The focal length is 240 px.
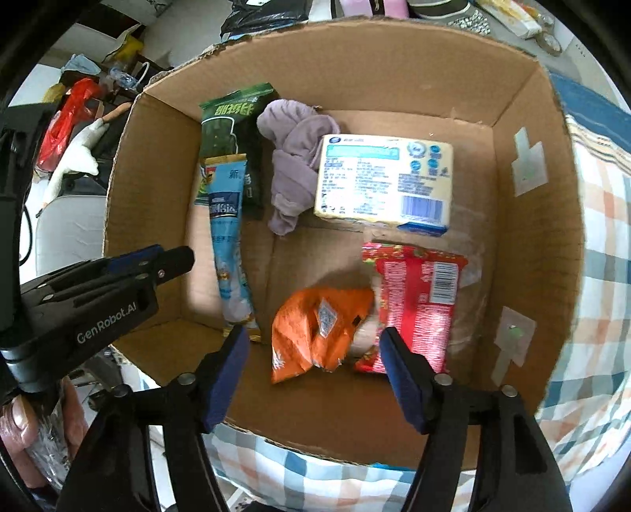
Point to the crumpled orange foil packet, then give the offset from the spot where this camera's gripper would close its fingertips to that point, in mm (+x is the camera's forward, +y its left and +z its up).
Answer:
[315,331], offset (32, 0, -6)

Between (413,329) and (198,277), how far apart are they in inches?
8.94

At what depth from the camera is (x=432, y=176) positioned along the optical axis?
13.8cm

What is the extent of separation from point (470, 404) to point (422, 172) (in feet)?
0.45

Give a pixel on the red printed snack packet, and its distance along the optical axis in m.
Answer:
(417,303), 0.161 m

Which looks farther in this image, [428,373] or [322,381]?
[322,381]

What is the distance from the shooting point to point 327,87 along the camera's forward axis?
0.17 meters

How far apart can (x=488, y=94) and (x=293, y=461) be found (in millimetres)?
423

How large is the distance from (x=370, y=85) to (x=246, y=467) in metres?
0.47

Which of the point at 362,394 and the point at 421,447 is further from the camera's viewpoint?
the point at 362,394

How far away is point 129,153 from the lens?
167 millimetres

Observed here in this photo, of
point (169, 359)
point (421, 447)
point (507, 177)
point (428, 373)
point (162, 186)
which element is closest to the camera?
point (428, 373)

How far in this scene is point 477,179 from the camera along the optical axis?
0.17 m

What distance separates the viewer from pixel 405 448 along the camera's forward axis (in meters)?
0.11

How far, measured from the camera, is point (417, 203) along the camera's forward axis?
0.14 meters

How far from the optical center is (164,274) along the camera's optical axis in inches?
5.18

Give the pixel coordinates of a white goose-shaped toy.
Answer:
[75,157]

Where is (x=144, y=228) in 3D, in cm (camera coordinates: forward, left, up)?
(20.8, 17.7, 4.1)

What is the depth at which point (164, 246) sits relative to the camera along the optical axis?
0.778 ft

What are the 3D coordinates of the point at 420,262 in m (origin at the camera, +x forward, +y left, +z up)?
(0.162, -0.076, 0.003)
